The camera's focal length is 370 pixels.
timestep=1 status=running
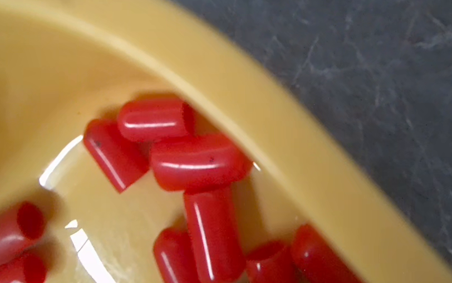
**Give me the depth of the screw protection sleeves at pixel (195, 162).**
approx. 8.8 cm

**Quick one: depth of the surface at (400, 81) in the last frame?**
approx. 9.1 cm

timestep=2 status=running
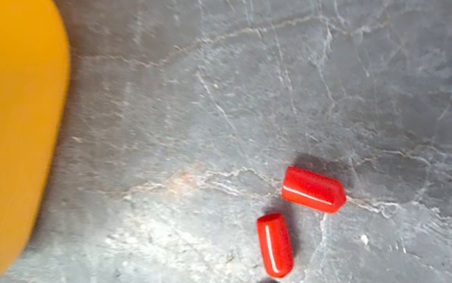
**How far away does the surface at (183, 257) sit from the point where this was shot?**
approx. 17.1 cm

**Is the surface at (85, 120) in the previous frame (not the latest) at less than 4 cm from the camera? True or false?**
false

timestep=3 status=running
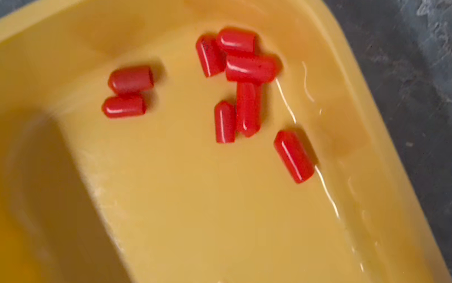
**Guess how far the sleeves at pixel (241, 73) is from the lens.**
approx. 17.0 cm

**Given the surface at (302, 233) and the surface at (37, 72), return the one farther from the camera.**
the surface at (302, 233)

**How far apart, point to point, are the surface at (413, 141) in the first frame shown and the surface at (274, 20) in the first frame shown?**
approx. 4.6 cm

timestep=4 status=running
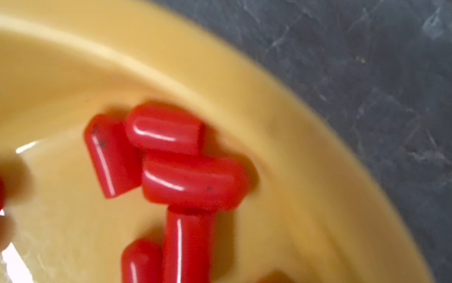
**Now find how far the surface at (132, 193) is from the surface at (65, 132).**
approx. 2.2 cm

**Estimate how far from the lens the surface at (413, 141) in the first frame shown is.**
approx. 9.2 cm

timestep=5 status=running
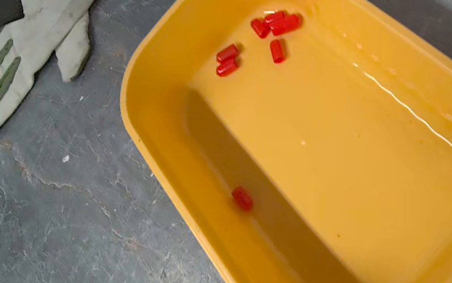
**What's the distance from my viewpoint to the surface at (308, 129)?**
approx. 27.7 cm

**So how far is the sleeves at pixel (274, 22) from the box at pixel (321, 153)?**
approx. 11.1 cm

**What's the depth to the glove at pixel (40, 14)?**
approx. 46.5 cm

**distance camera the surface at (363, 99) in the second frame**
approx. 13.5 cm

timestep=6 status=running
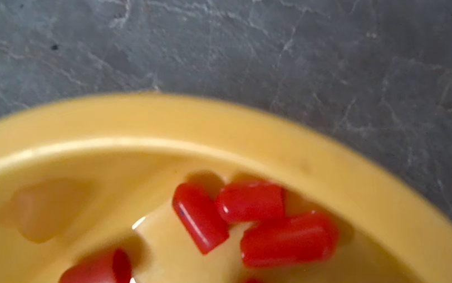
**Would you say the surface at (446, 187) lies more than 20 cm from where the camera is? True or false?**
false

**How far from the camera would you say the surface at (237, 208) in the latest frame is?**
approx. 9.7 cm

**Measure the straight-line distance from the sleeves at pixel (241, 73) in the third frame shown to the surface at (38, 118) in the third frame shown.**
approx. 9.3 cm

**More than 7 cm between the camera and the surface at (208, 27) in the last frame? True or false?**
true

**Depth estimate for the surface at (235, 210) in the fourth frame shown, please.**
approx. 9.7 cm

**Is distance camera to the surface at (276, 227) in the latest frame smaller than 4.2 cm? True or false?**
false

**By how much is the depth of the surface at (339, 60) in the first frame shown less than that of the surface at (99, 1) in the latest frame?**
2.1 cm

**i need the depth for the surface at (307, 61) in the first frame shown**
approx. 9.4 cm

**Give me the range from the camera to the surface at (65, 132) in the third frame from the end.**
approx. 9.8 cm

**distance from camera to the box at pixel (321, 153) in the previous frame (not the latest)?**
approx. 26.7 cm

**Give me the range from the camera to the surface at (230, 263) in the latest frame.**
approx. 10.5 cm

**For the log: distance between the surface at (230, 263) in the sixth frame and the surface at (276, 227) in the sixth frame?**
approx. 1.8 cm

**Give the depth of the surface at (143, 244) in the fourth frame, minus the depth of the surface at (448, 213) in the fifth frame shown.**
-12.4 cm

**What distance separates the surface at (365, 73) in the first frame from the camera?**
approx. 9.2 cm

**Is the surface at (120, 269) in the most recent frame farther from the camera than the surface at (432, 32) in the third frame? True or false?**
false

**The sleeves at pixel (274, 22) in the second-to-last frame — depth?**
approx. 30.4 cm

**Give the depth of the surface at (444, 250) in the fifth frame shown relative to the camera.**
approx. 21.5 cm

